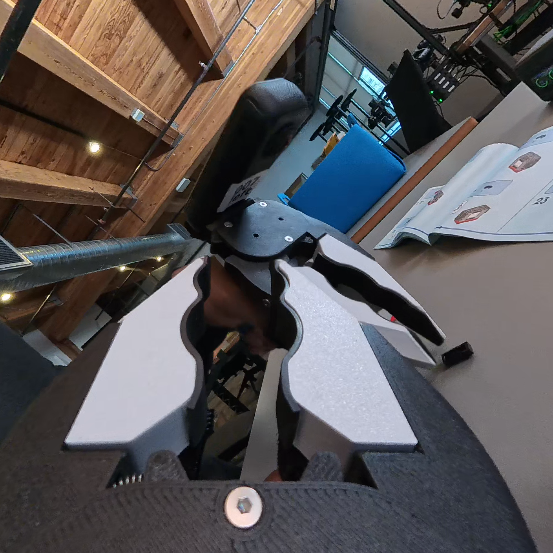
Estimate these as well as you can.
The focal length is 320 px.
In the comparison between the point at column 238, row 95 and the point at column 552, row 49, the closer to the camera is the point at column 552, row 49.
Comparing the point at column 213, row 370 and the point at column 448, row 380, the more distant object is the point at column 213, row 370.
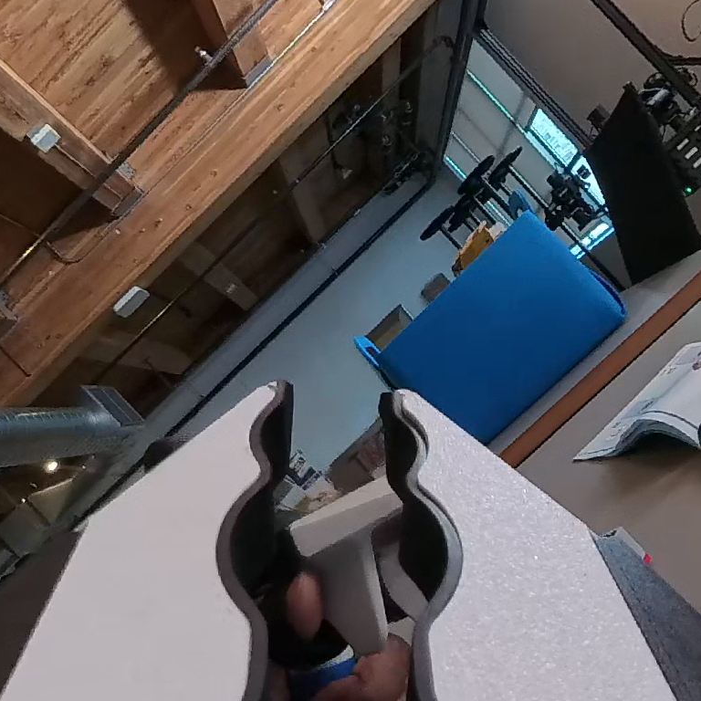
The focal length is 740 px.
In the comparison between the point at column 396, row 658 and the point at column 687, row 294, the closer to the camera is the point at column 396, row 658.
Comparing the point at column 291, row 530 and the point at column 601, row 581, the more distant object is the point at column 291, row 530.
